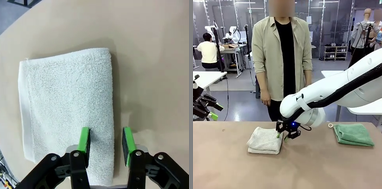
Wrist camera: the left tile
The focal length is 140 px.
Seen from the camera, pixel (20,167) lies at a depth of 43.3 centimeters.
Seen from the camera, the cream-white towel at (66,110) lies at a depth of 16.7 centimeters.
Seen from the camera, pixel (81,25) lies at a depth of 16.0 centimeters.
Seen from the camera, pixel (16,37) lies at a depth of 24.2 centimeters.
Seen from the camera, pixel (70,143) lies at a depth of 17.7 centimeters.
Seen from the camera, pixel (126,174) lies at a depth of 17.8 centimeters.
